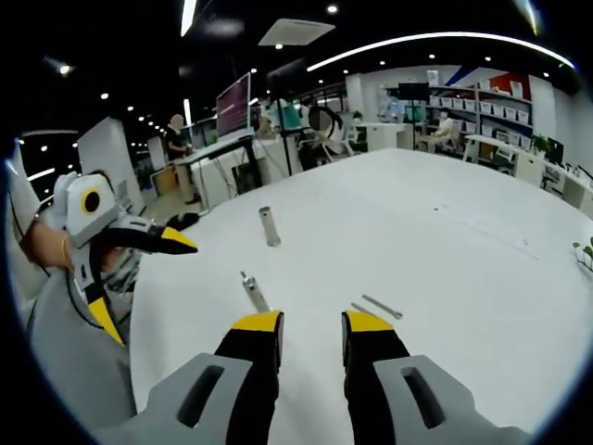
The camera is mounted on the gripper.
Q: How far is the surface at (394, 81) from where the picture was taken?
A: It's 383.2 cm away.
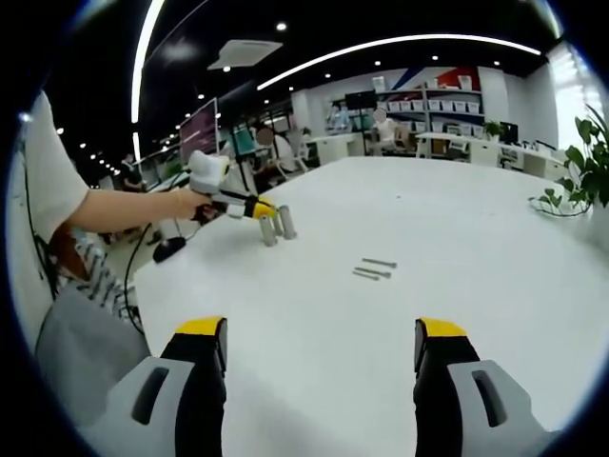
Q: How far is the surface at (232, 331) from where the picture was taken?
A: It's 21.1 cm away.
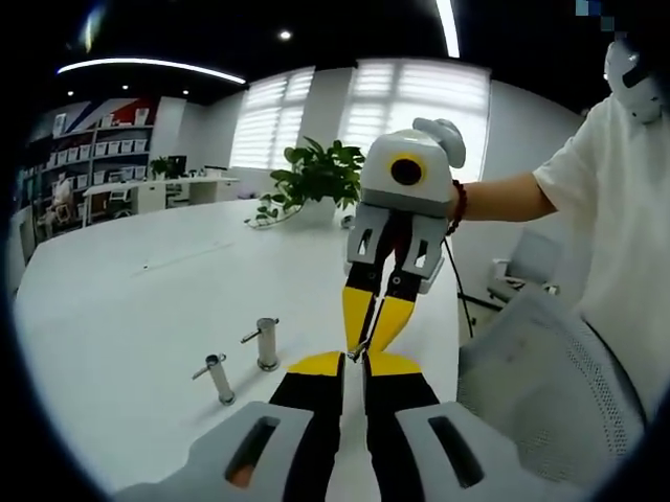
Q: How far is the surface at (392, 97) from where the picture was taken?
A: It's 208.4 cm away.
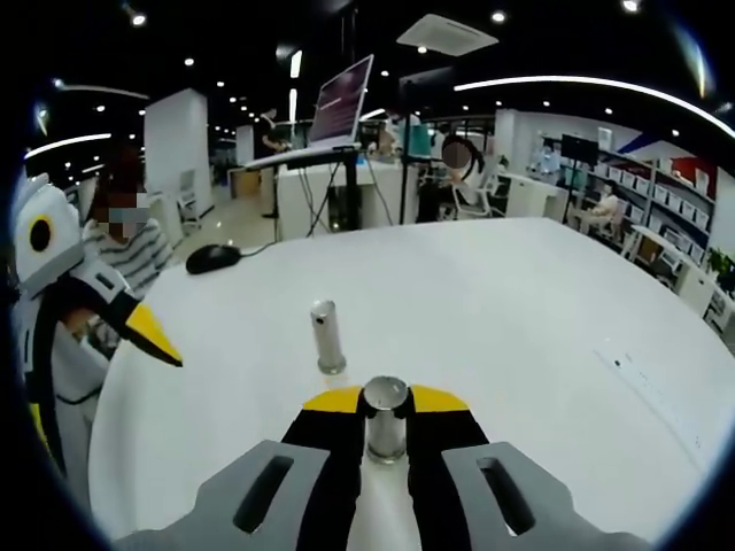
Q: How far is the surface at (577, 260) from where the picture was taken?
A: It's 42.6 cm away.
